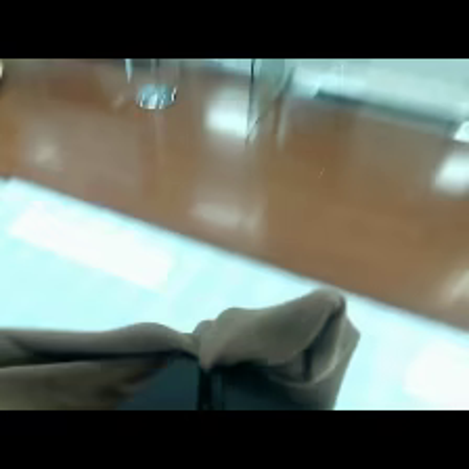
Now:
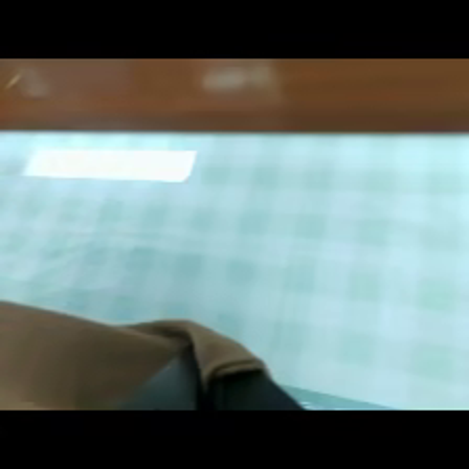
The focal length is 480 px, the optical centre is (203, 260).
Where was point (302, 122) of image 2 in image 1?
[318, 272]
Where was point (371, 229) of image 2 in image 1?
[354, 368]
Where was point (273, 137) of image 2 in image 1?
[293, 275]
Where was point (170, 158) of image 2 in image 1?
[209, 263]
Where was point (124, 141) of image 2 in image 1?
[174, 237]
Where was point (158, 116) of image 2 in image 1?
[207, 228]
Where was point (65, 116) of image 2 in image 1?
[131, 201]
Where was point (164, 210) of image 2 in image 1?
[195, 301]
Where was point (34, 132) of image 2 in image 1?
[99, 204]
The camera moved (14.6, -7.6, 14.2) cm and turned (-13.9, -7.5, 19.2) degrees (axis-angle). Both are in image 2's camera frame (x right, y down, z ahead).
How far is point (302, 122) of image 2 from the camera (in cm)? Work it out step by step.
Match in image 1: (318, 272)
Lens distortion: small
Corrected for the turn = (318, 272) rotated by (13.9, 7.5, -19.2) degrees = (368, 101)
Parallax in x = 368 - 302 = 66 px
Pixels from centre = 368 - 203 = 165 px
Depth = (focal length · move right - pixels from centre · move ahead) / parallax = (480 · 14.6 - 165 · 14.2) / 66 = (7008 - 2343) / 66 = 4665 / 66 = 70.7 cm
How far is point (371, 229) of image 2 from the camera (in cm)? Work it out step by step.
Match in image 1: (354, 368)
Lens distortion: small
Corrected for the turn = (354, 368) rotated by (13.9, 7.5, -19.2) degrees = (432, 186)
Parallax in x = 432 - 371 = 61 px
Pixels from centre = 432 - 203 = 229 px
Depth = (focal length · move right - pixels from centre · move ahead) / parallax = (480 · 14.6 - 229 · 14.2) / 61 = (7008 - 3251.8) / 61 = 3756.2 / 61 = 61.6 cm
